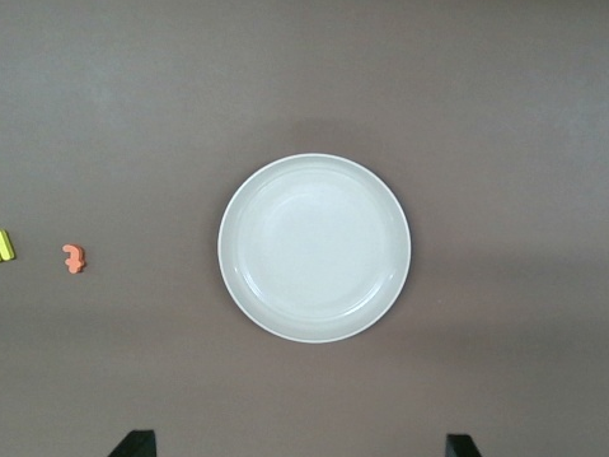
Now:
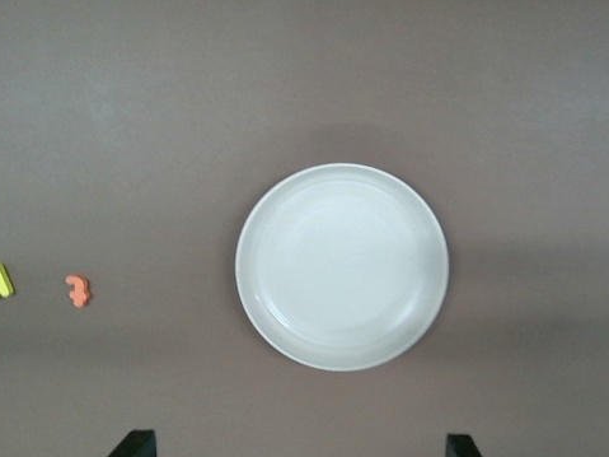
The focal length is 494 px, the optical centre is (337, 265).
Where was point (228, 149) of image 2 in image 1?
[216, 136]
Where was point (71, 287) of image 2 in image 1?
[68, 255]
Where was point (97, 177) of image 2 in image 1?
[95, 155]
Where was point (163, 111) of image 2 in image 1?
[158, 98]
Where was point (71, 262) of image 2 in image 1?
[69, 232]
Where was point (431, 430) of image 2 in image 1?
[391, 402]
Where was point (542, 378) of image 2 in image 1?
[494, 359]
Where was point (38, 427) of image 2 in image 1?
[32, 382]
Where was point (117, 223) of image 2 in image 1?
[112, 198]
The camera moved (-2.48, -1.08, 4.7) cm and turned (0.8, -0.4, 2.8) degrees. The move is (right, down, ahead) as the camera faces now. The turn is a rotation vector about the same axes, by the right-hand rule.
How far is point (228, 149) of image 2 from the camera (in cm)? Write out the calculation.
In image 1: (216, 136)
Lens distortion: small
Corrected for the turn = (216, 136) rotated by (-0.8, 0.4, -2.8) degrees = (214, 149)
Parallax in x = 214 - 228 = -14 px
Pixels from centre = 214 - 337 = -123 px
Depth = (focal length · move right - pixels from centre · move ahead) / parallax = (494 · (-2.48) - (-123) · 4.7) / (-14) = (-1225.12 - (-578.1)) / (-14) = -647.02 / (-14) = 46.2 cm
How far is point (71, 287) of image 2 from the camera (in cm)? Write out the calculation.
In image 1: (68, 255)
Lens distortion: small
Corrected for the turn = (68, 255) rotated by (-0.8, 0.4, -2.8) degrees = (72, 275)
Parallax in y = 275 - 287 = -12 px
Pixels from centre = 275 - 265 = 10 px
Depth = (focal length · move down - pixels from centre · move ahead) / parallax = (494 · (-1.08) - 10 · 4.7) / (-12) = (-533.52 - 47) / (-12) = -580.52 / (-12) = 48.4 cm
